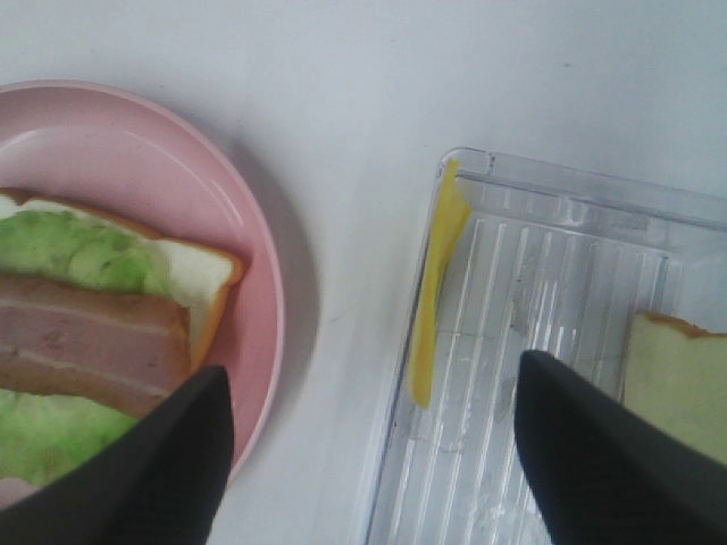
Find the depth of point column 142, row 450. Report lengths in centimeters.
8.4

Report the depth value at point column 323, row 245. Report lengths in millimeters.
271

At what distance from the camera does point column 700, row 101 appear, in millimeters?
272

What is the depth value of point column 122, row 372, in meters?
0.230

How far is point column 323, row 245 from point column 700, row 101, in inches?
7.6

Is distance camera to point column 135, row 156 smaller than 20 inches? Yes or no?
yes

